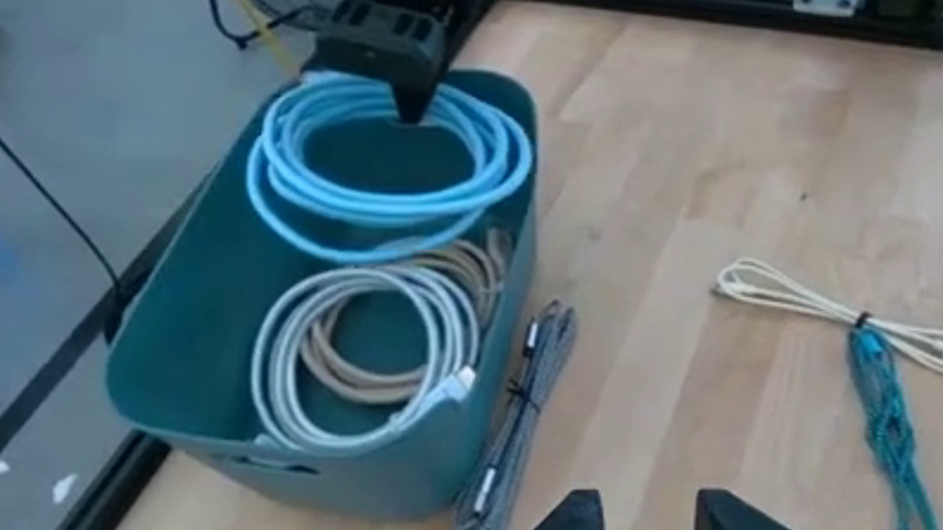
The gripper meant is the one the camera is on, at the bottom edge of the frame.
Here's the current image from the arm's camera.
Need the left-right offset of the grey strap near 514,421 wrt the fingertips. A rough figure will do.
left: 5 cm
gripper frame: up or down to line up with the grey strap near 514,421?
down
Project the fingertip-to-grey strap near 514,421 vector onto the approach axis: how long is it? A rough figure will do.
34 cm
